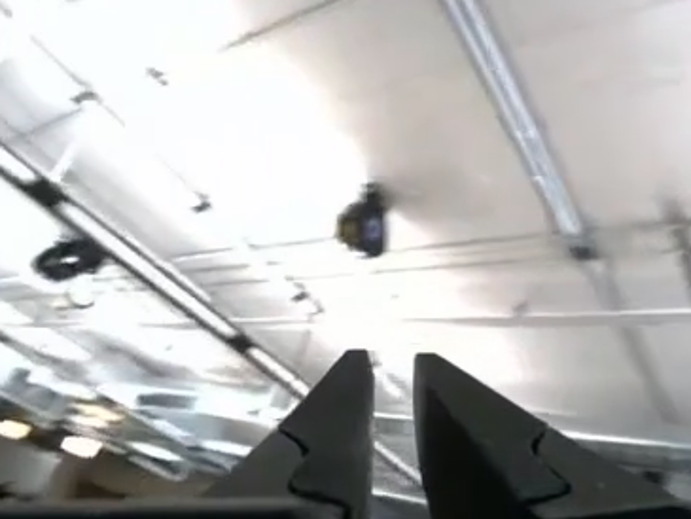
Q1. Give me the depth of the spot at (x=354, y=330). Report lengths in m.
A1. Maybe 4.29 m.

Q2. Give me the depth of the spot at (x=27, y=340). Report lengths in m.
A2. Maybe 5.93 m.

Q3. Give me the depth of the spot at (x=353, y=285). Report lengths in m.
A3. Maybe 3.89 m.

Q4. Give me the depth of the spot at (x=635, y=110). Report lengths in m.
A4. Maybe 2.18 m.

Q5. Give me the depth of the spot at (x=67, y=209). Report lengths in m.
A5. Maybe 2.88 m.

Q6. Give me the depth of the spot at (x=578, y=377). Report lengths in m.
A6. Maybe 3.77 m.

